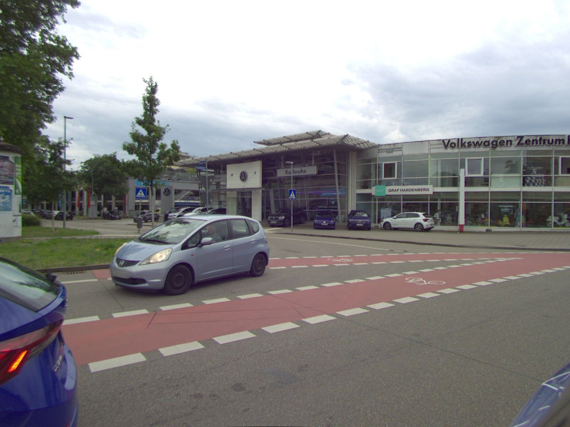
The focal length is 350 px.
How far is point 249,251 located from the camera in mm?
8325

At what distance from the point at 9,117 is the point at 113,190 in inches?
1689

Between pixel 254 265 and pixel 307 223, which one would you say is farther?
pixel 307 223

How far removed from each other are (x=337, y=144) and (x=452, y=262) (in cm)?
2033

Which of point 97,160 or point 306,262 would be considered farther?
point 97,160

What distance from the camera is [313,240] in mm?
19884

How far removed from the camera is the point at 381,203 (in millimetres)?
36091

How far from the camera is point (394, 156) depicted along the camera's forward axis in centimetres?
3258

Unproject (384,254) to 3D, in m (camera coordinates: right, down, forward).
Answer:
(3.70, 1.48, 13.33)

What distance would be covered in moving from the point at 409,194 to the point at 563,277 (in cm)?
2257

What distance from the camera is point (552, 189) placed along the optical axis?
28.2 meters

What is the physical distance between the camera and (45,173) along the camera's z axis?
840 inches

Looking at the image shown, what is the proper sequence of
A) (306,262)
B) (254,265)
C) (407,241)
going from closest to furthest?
(254,265) → (306,262) → (407,241)

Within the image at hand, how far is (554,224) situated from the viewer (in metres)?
27.9

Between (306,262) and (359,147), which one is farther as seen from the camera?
(359,147)

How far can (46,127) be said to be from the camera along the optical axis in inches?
972

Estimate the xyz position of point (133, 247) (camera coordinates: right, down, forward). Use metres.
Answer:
(-3.04, 0.66, 6.94)

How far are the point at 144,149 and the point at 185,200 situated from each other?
6256 cm

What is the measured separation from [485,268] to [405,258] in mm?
2612

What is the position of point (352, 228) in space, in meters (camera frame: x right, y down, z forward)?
(5.59, 1.20, 29.63)

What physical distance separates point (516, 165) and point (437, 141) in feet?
22.0

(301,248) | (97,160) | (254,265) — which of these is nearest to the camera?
(254,265)

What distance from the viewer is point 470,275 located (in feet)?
29.5
